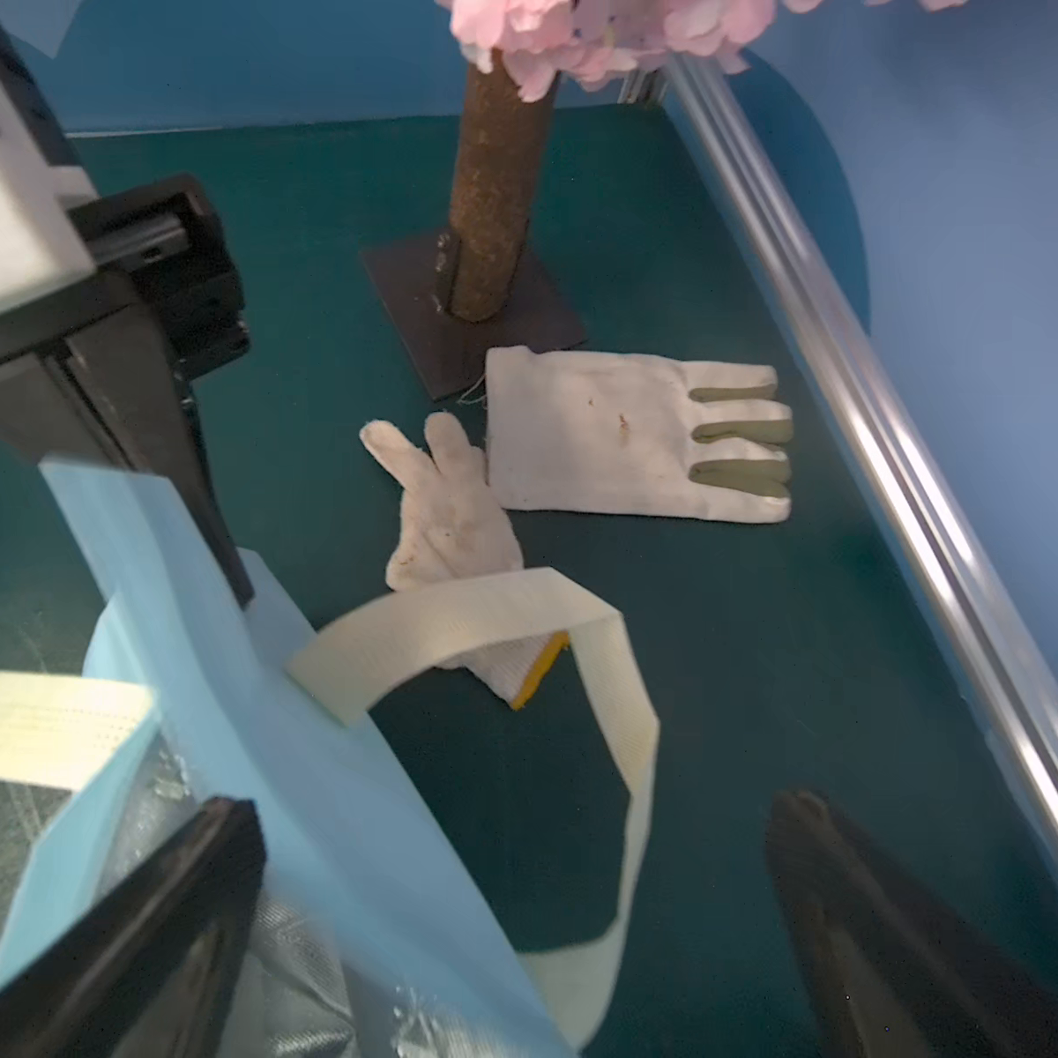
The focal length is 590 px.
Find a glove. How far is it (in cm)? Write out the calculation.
Location: (613, 431)
Edges: (488, 426), (784, 442)
Span in pixels = √((784 - 488)² + (442 - 426)²) = 296 px
True span ≈ 24.5 cm
Distance from the camera = focal length · true span / span in pixels = 590 · 24.5 / 296 = 48.8 cm
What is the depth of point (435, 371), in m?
0.462
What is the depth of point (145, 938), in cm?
6.7
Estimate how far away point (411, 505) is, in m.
0.409
